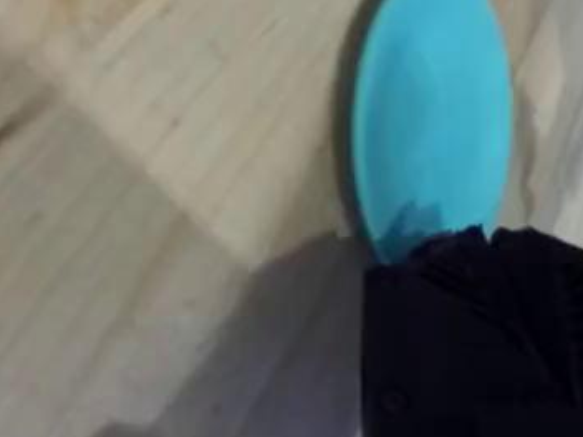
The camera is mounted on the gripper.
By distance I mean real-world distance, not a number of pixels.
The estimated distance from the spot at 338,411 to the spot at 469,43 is 13.8 cm.
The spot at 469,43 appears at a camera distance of 21.7 cm.
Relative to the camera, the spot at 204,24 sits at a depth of 13.3 cm.
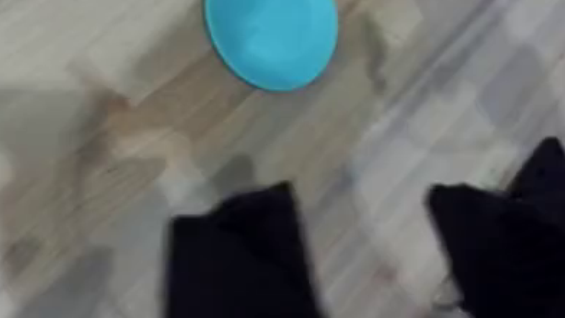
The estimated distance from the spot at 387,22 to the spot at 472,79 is 11.6 cm.
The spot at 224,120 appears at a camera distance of 37.4 cm.
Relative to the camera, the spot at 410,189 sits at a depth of 47.1 cm.
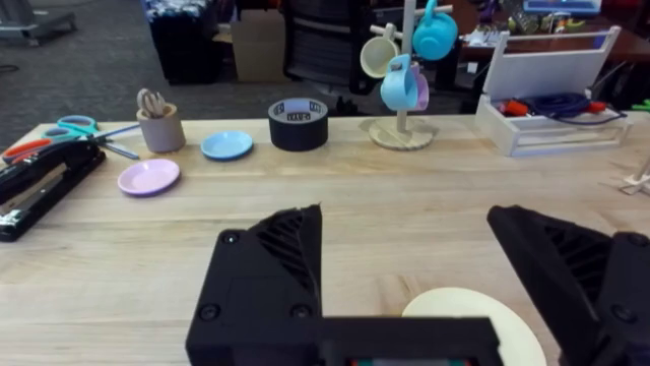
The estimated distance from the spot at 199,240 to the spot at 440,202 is 29.4 cm.
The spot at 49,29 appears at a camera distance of 446.2 cm.
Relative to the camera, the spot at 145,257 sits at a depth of 39.8 cm.
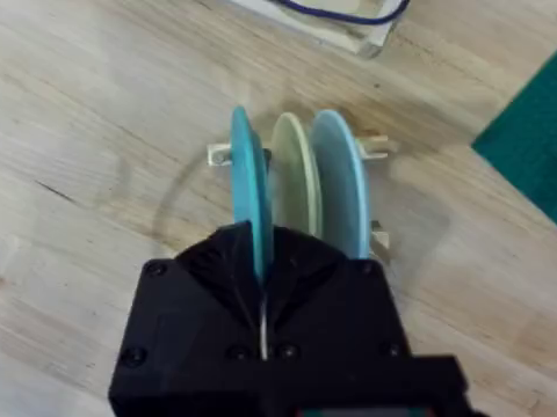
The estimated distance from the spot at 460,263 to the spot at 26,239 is 32.9 cm.
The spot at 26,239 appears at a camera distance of 31.2 cm.
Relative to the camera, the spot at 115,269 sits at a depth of 31.8 cm.
